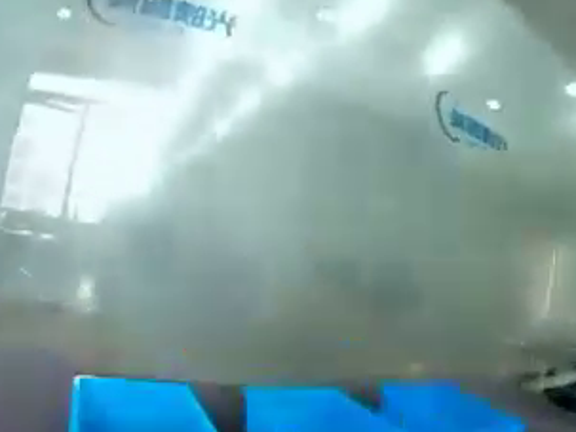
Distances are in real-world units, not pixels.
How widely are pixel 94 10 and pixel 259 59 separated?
0.858 ft

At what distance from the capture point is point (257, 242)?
57.9 cm

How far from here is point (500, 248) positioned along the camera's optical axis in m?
0.818

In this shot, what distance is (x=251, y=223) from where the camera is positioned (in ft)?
1.886

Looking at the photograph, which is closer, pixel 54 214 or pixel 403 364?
pixel 54 214

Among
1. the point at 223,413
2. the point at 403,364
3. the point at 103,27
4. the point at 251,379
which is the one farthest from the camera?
the point at 403,364

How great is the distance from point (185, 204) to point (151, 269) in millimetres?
98

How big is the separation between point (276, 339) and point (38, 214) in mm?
389

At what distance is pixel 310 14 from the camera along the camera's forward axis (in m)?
0.614

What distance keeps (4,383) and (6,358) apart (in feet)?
0.253

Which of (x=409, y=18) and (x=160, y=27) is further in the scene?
(x=409, y=18)

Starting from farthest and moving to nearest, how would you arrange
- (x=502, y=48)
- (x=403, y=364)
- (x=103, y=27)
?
(x=502, y=48), (x=403, y=364), (x=103, y=27)

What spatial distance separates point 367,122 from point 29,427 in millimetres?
637

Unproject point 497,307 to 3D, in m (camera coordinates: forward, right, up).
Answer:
(0.817, 0.477, -0.198)

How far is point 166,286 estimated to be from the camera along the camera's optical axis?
525 millimetres

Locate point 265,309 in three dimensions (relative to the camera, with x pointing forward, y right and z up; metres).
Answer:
(0.583, -0.034, -0.136)

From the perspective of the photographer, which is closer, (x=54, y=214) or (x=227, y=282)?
(x=54, y=214)

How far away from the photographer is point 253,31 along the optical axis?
0.574 meters

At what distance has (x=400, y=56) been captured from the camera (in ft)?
2.270

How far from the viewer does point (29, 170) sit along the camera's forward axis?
0.449m

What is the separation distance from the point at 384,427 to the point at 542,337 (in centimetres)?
85.1

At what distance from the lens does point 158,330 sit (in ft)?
1.706

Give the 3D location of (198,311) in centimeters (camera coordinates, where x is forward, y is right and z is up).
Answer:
(54.3, -12.6, -13.0)
